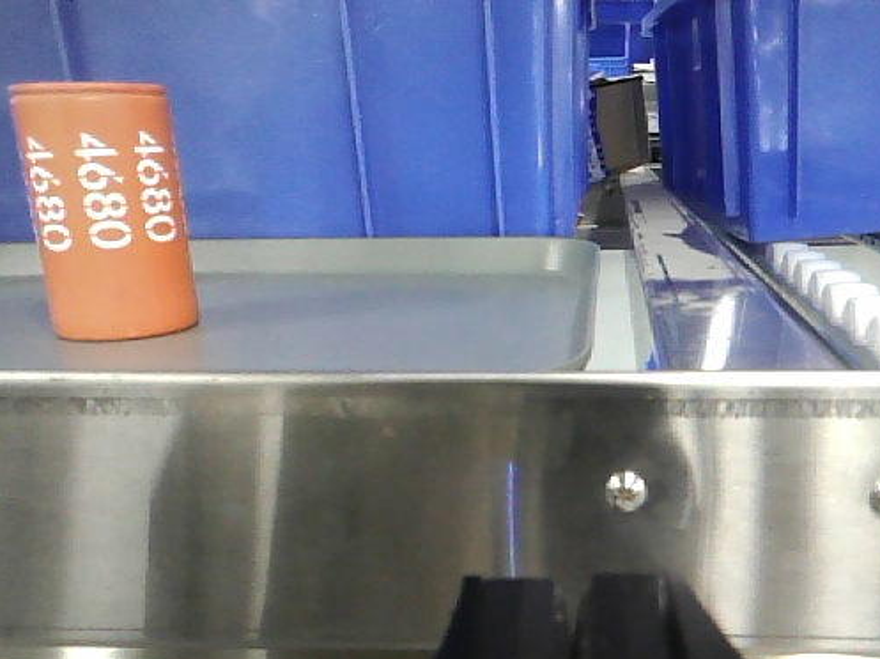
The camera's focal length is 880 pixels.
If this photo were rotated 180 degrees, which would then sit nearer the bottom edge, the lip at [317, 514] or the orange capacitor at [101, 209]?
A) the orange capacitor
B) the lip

A)

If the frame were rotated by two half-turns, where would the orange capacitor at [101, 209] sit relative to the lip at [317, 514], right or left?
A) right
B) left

B)

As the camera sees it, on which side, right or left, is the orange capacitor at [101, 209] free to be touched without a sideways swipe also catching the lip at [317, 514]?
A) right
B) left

B)

